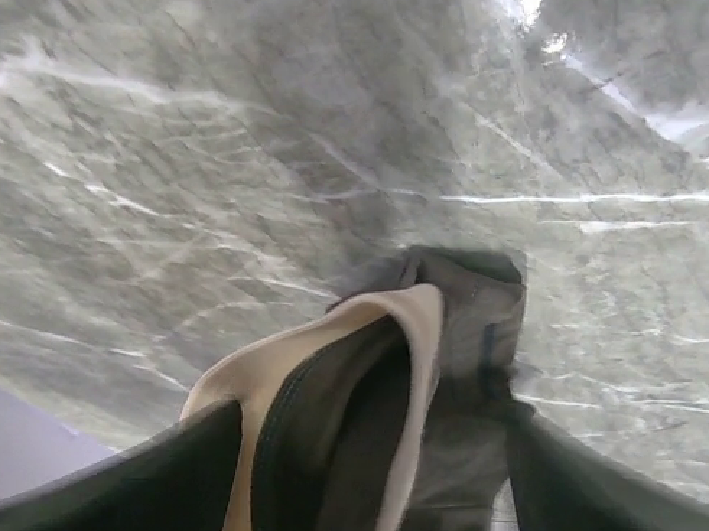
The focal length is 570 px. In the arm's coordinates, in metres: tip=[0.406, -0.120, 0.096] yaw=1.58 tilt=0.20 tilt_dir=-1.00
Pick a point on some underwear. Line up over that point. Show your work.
Underwear: at (455, 328)
Where the gripper would land: (423, 195)
Error right in the image ≈ 0.018 m
Error up in the image ≈ -0.051 m
Image right, in the arm's axes = (cos(yaw), sin(yaw)) = (cos(1.58), sin(1.58)) = (-0.009, 1.000)
Image up, in the arm's axes = (-sin(yaw), cos(yaw)) = (-1.000, -0.009)
Move = error right × image right + error up × image up = 0.018 × (-0.009, 1.000) + (-0.051) × (-1.000, -0.009) = (0.051, 0.018) m
New position = tip + move = (0.406, -0.120) + (0.051, 0.018) = (0.457, -0.102) m
Distance to move = √(0.051² + 0.018²) = 0.054 m
Already lined up (within 0.02 m)? 0.054 ≥ 0.02, so no
